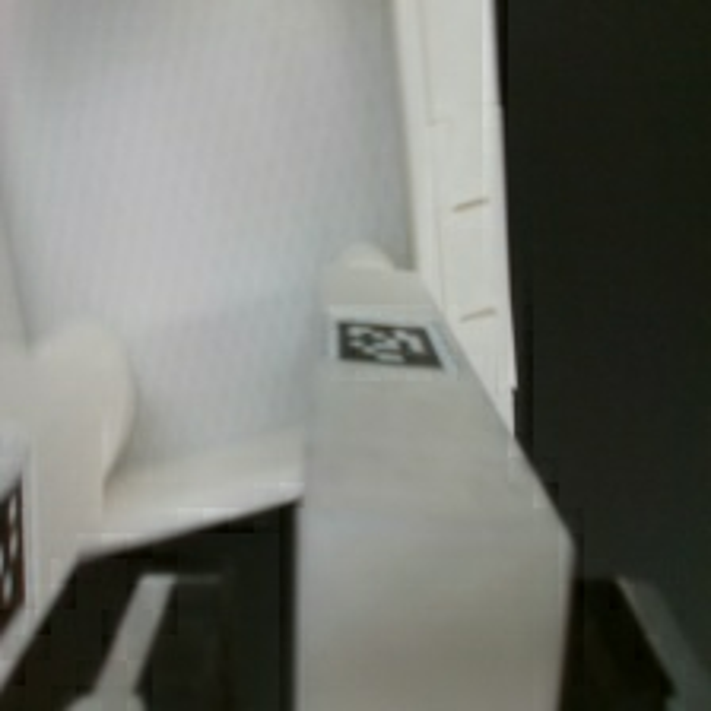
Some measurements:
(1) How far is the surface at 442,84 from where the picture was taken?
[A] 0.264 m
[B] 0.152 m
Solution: [B]
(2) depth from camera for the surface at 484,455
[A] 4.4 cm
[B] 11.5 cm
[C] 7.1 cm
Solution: [C]
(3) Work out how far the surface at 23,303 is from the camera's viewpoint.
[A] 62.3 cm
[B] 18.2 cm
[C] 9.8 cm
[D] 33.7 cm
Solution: [B]
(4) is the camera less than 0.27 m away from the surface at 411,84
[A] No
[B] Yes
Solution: [B]
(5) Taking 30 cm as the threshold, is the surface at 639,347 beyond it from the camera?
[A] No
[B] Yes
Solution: [A]
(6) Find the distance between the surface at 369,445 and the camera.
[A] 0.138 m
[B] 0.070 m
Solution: [B]
